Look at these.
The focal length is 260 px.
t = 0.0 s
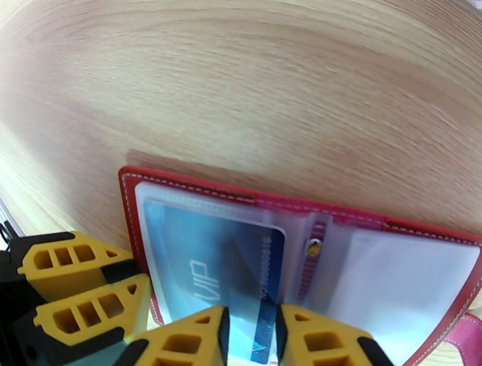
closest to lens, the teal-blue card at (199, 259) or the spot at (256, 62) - The spot at (256, 62).
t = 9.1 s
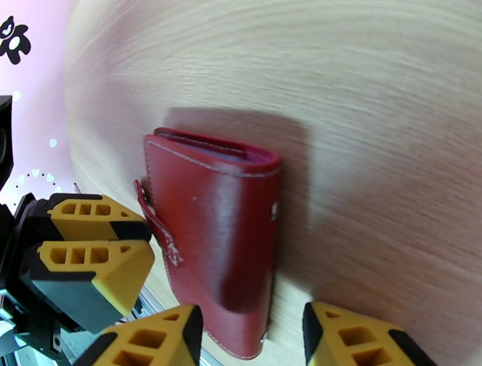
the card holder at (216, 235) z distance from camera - 8 cm.
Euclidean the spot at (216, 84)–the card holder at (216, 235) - 6 cm.
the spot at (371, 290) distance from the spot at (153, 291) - 24 cm.
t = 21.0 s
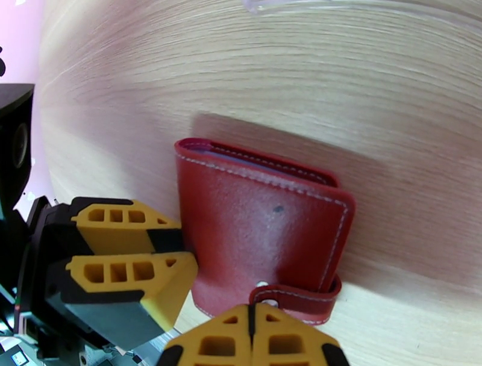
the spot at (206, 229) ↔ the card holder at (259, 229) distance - 3 cm.
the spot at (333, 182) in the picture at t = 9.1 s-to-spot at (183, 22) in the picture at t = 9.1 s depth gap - 2 cm.
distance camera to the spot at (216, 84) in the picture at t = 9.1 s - 9 cm.
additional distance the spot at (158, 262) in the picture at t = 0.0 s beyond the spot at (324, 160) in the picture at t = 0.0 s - 3 cm.
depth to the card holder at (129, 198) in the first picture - 10 cm.
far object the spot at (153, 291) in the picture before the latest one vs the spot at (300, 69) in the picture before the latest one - The spot at (153, 291) in the picture before the latest one.
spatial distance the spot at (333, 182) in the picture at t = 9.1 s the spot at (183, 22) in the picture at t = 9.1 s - 9 cm.
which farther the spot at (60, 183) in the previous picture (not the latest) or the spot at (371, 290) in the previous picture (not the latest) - The spot at (60, 183) in the previous picture (not the latest).
